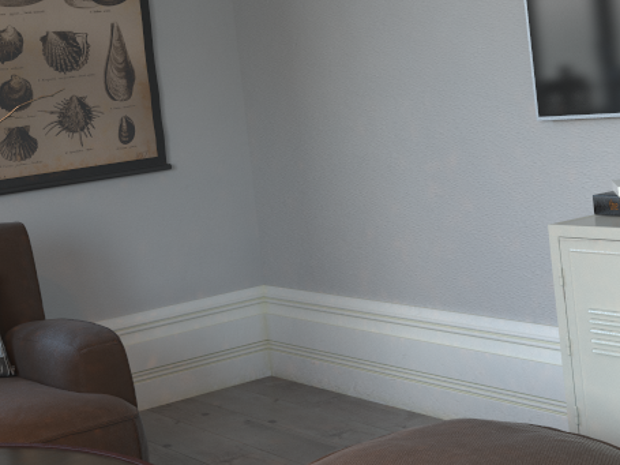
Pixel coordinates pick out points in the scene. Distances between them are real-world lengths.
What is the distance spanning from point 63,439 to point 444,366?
1484 millimetres

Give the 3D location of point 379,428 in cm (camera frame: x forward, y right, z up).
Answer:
(405, 22, -63)

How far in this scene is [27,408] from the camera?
118 inches

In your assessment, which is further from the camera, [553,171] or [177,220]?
[177,220]

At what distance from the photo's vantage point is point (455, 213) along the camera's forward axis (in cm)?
393

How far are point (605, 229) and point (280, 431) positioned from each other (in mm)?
1687

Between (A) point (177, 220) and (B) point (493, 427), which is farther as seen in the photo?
(A) point (177, 220)

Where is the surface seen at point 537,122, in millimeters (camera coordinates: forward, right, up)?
(3581, 663, 325)

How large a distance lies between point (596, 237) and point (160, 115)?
218 cm

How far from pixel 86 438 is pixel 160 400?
159cm

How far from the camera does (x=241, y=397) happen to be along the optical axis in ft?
15.1

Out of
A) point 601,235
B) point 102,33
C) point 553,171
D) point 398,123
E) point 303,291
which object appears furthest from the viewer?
point 303,291

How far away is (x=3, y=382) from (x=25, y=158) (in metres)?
1.18

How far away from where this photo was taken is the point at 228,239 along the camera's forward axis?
480 cm

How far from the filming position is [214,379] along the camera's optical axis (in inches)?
187

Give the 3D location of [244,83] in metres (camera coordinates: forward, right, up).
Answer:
(4.79, -0.26, 0.59)

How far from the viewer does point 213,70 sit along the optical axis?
472cm

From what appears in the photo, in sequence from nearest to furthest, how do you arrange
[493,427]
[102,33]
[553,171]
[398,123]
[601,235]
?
[493,427] < [601,235] < [553,171] < [398,123] < [102,33]

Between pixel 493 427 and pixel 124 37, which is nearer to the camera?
pixel 493 427

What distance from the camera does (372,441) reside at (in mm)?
2508

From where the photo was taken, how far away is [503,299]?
3.83 metres

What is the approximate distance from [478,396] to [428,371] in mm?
227

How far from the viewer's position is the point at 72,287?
14.5 ft
